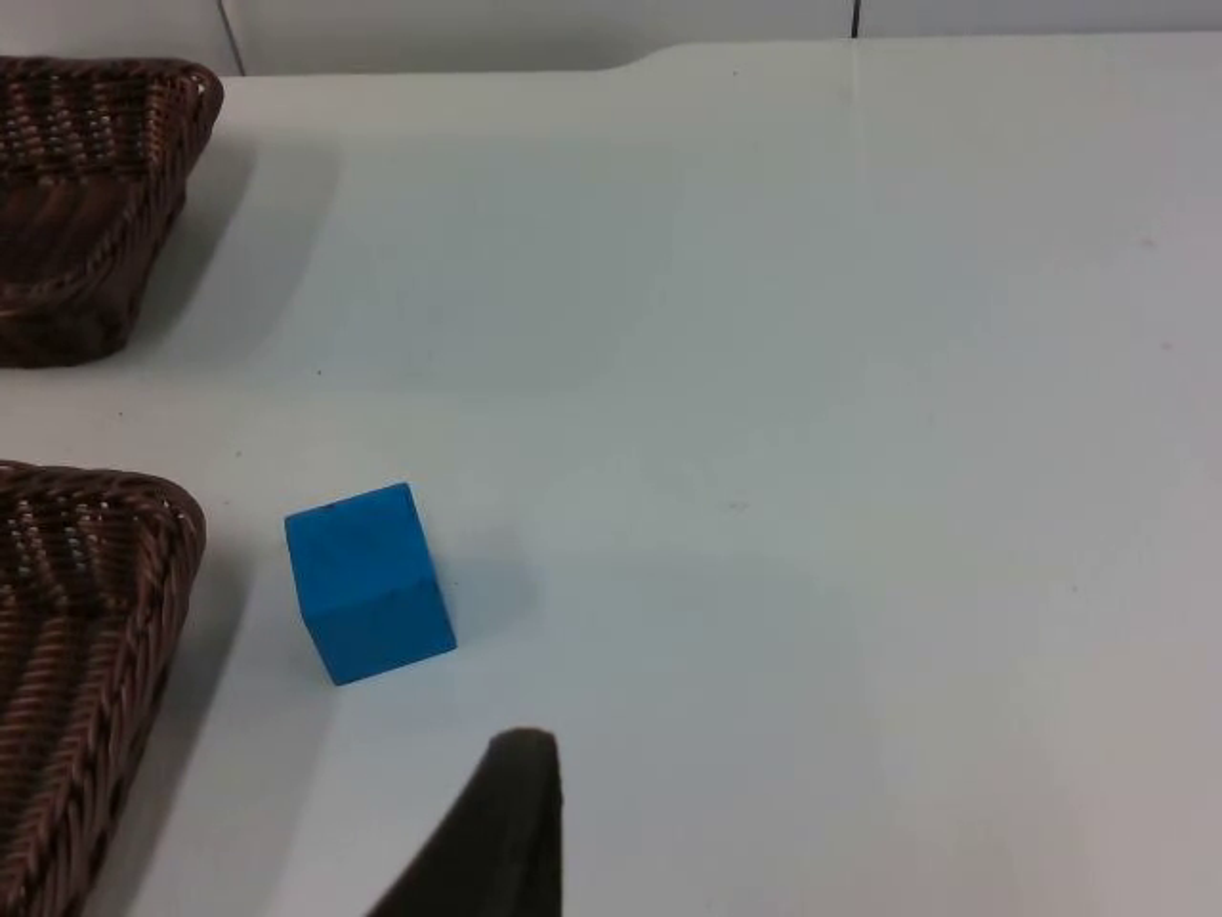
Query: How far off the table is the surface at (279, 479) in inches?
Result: 0.0
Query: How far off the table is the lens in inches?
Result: 15.0
